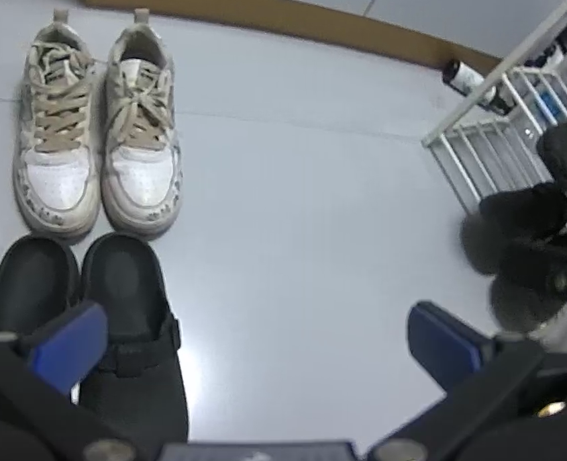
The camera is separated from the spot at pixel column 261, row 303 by 64.8 centimeters.
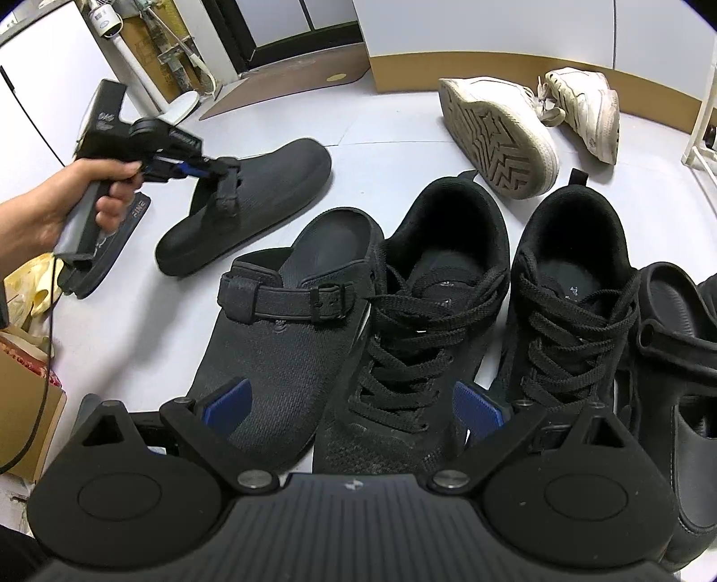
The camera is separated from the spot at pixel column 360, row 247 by 32.5 centimeters.
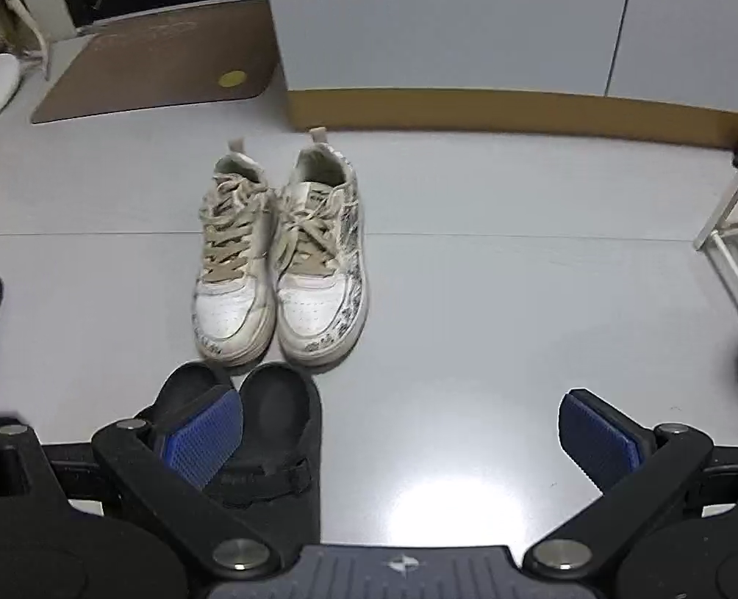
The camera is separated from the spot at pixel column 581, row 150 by 82.1 centimeters.
